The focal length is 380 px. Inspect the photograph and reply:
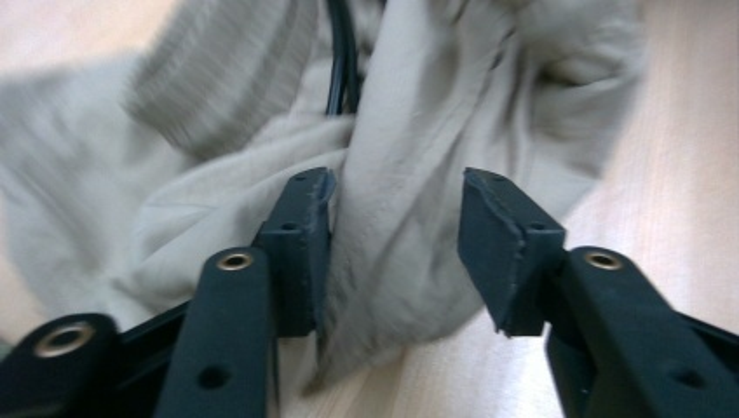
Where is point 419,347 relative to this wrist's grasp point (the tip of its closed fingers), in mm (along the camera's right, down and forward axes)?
(10, 55, 44)

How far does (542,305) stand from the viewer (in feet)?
0.27

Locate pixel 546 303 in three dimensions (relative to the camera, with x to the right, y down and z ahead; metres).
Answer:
(0.038, 0.020, 0.081)

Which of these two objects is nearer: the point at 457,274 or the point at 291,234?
the point at 291,234

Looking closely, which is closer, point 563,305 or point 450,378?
point 563,305

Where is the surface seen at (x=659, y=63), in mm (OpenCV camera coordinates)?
(171, -86, 221)

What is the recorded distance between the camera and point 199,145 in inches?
7.63

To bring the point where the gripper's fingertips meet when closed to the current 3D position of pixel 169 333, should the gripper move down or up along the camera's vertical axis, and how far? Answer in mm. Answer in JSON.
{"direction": "down", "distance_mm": 21}

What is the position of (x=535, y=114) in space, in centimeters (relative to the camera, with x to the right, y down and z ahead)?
(7.9, -4.5, 17.9)

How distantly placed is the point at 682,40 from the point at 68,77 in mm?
383

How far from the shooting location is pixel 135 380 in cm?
6.2

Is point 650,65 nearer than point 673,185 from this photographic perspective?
No

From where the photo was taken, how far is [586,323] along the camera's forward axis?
64 mm

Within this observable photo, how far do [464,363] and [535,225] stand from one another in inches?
3.64

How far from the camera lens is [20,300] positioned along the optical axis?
178 mm

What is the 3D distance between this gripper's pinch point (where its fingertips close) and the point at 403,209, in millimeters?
36

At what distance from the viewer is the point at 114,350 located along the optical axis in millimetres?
60

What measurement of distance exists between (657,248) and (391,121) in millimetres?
134

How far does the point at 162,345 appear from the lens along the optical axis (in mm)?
68

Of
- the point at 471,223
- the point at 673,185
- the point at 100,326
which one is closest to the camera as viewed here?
the point at 100,326

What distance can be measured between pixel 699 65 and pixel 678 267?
13.4 centimetres

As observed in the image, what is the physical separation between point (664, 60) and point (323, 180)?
233 millimetres

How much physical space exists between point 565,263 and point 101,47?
308 mm

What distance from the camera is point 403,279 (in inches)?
5.55

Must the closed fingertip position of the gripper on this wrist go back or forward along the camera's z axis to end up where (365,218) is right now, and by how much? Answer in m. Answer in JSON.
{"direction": "forward", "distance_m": 0.033}

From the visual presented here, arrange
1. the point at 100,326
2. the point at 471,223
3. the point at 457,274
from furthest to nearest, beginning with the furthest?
the point at 457,274, the point at 471,223, the point at 100,326

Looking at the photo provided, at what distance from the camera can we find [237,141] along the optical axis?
19.4 centimetres
